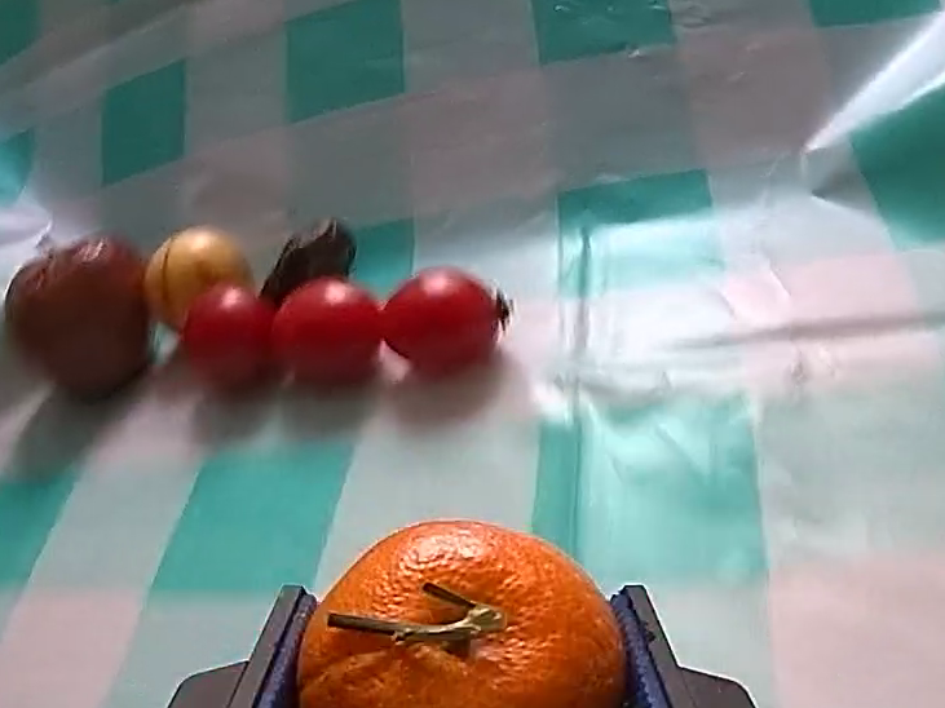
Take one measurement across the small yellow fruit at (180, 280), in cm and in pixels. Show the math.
Actual span ≈ 4.1 cm
Edge pixels: (149, 304), (235, 241)
Span in the image = √((235 - 149)² + (304 - 241)²) = 107 px
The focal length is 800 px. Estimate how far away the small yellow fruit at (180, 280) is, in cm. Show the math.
Depth = focal length × actual span / span in the image = 800 × 4.1 / 107 = 30.7 cm
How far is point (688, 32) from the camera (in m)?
0.281
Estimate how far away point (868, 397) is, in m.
0.190
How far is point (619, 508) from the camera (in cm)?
19.1
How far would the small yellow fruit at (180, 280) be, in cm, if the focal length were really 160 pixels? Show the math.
Depth = focal length × actual span / span in the image = 160 × 4.1 / 107 = 6.1 cm
